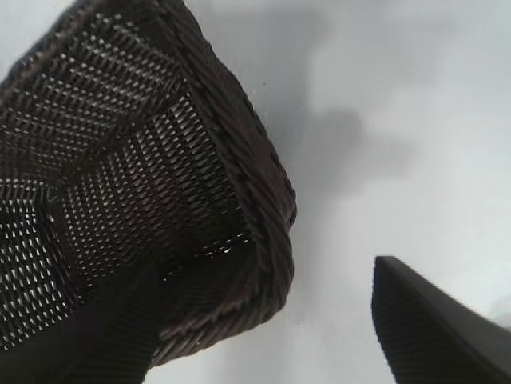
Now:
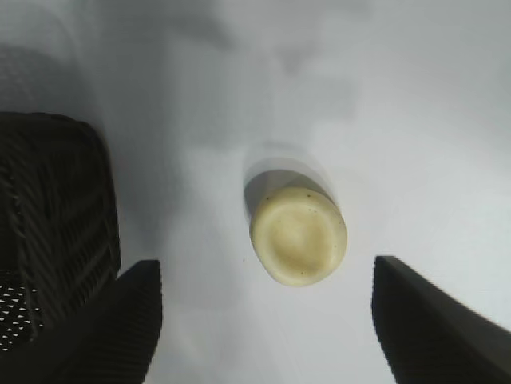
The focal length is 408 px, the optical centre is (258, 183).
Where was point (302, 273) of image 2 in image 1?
out of view
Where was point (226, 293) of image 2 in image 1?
out of view
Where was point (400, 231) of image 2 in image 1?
out of view
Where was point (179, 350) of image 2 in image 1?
out of view
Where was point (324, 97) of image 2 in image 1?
out of view
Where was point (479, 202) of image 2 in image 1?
out of view
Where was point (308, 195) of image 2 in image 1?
out of view
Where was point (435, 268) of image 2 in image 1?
out of view
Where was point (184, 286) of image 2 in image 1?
out of view
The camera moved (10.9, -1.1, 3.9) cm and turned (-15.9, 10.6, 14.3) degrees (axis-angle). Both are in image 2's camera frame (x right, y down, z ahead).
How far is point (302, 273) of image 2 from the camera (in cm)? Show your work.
In image 1: out of view, so can't triangulate
Depth ≈ 24.1 cm
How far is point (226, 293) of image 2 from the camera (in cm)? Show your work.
In image 1: out of view, so can't triangulate
Depth ≈ 29.1 cm
